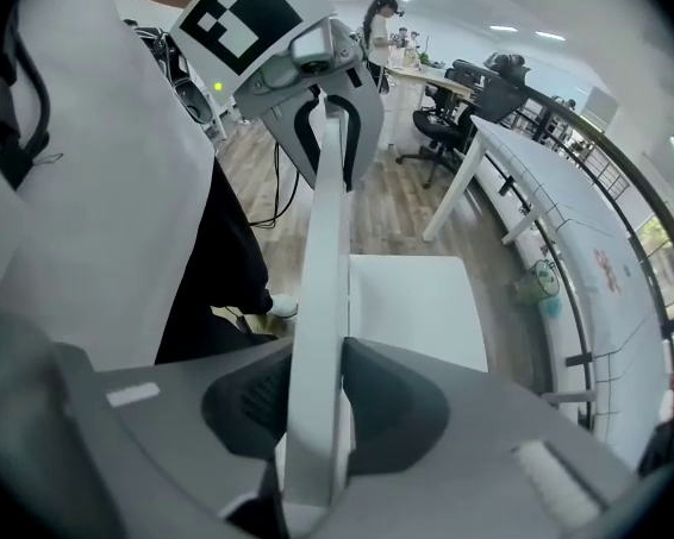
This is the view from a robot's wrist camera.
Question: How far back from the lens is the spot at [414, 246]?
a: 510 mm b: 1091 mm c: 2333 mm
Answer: b

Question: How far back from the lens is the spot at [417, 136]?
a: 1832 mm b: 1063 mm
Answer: a

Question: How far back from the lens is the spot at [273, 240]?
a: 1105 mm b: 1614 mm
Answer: a

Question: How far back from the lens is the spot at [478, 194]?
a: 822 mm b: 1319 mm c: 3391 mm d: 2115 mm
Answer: b

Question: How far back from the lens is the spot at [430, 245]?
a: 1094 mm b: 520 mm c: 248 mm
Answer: a

